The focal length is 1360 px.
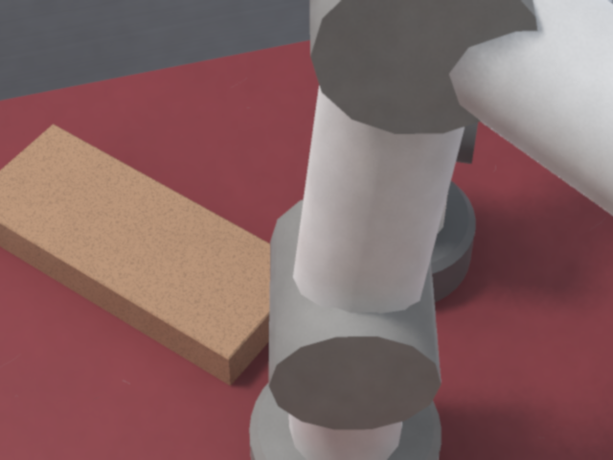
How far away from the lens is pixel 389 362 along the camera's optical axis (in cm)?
53.8

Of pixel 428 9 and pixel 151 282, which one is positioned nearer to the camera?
pixel 428 9

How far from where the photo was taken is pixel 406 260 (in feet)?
1.679

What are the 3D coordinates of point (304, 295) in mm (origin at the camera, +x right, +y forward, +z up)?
(-1, 544, -26)

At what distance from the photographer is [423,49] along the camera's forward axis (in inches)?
16.14

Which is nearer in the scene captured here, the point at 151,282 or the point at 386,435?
the point at 386,435

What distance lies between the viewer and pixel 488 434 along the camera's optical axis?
0.683 metres

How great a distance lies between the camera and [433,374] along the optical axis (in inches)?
21.46

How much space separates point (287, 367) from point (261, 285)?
17.3 cm

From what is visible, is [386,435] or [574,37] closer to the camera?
[574,37]

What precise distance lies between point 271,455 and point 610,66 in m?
0.298

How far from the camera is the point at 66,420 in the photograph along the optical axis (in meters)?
0.686

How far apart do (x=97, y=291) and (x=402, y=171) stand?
295 millimetres

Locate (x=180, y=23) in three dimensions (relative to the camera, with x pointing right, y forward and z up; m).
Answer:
(-0.113, 1.218, 0.184)

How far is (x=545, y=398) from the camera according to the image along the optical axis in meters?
0.697

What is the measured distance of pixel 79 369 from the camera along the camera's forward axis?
706mm

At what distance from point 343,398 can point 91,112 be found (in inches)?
13.17
